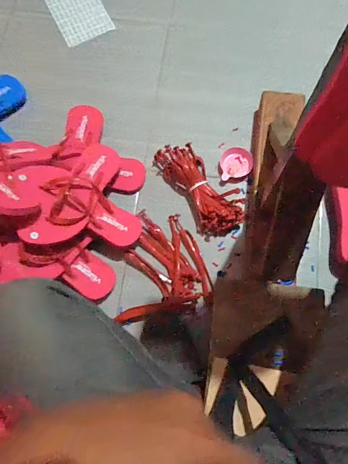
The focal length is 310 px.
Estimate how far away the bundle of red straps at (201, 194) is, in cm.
67.2
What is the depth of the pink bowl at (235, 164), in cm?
71.3
